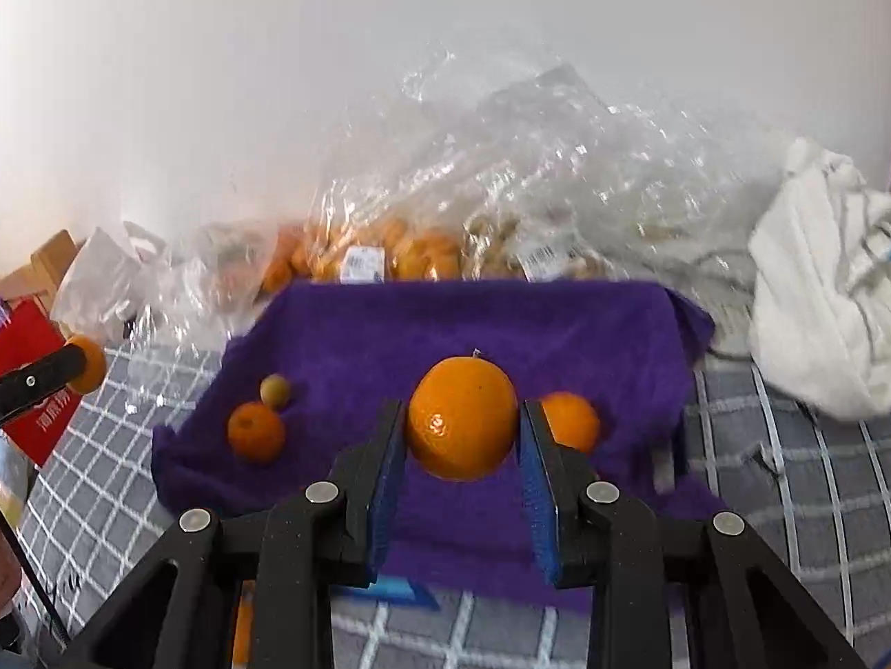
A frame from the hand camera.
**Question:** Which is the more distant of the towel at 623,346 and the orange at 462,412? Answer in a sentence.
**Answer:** The towel is further.

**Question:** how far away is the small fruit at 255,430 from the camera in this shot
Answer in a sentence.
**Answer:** Its depth is about 9.8 inches.

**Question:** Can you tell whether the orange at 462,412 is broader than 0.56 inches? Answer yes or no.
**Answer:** yes

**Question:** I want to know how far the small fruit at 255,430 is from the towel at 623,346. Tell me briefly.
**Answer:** Approximately 10.0 inches.

